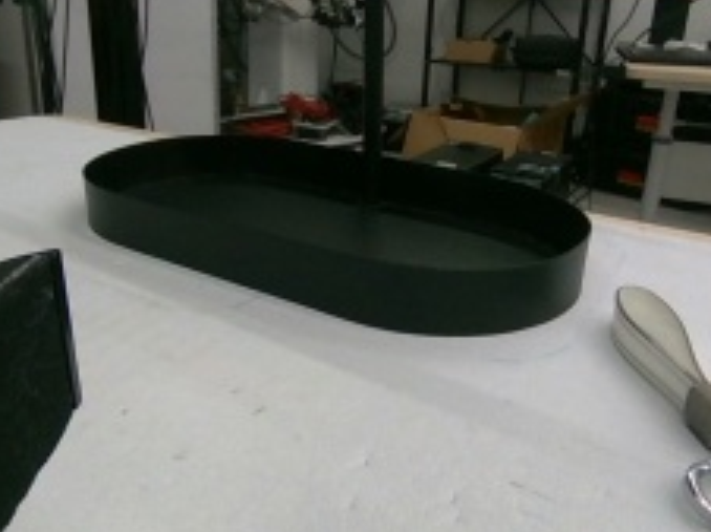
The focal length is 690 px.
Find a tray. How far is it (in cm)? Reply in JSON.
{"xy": [438, 234], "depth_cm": 38.6}
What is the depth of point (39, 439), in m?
0.079
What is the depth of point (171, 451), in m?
0.207
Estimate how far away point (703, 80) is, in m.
1.304
